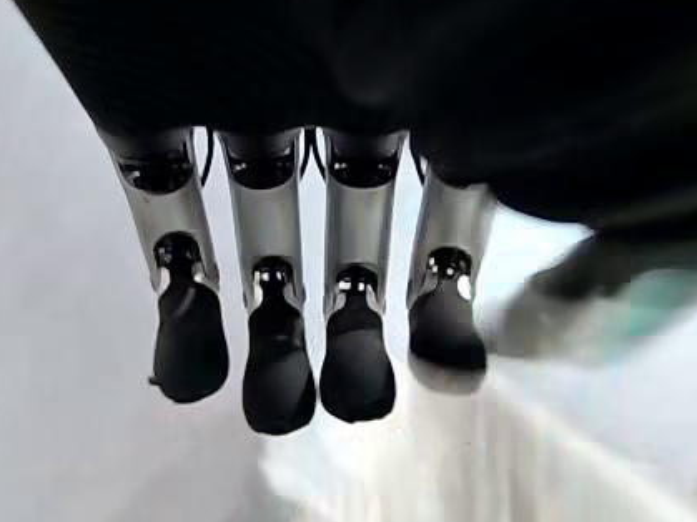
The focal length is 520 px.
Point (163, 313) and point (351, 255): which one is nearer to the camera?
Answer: point (163, 313)
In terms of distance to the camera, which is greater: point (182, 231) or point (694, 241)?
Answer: point (182, 231)
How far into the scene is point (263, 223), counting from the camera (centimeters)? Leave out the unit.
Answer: 13.5
